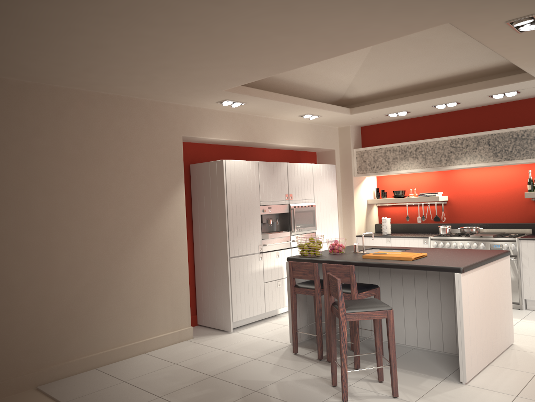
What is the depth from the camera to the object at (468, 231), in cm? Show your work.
Opposite edges: (459, 228), (480, 228)
Actual size parallel to the image plane ≈ 34.7 cm
Size in the image = 480 - 459 = 21 px
Focal length ≈ 460 px
Depth = focal length × actual size / size in the image = 460 × 34.7 / 21 = 760.1 cm
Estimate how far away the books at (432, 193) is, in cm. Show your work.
Opposite edges: (419, 194), (442, 193)
Actual size parallel to the image plane ≈ 41.3 cm
Size in the image = √((442 - 419)² + (194 - 193)²) = 23 px
Depth = focal length × actual size / size in the image = 460 × 41.3 / 23 = 826.0 cm
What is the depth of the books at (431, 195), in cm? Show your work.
Opposite edges: (418, 195), (442, 194)
Actual size parallel to the image plane ≈ 41.6 cm
Size in the image = √((442 - 418)² + (195 - 194)²) = 24 px
Depth = focal length × actual size / size in the image = 460 × 41.6 / 24 = 797.3 cm
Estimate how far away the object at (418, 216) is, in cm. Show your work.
Opposite edges: (418, 203), (418, 222)
Actual size parallel to the image plane ≈ 34.8 cm
Size in the image = 222 - 203 = 19 px
Depth = focal length × actual size / size in the image = 460 × 34.8 / 19 = 842.5 cm
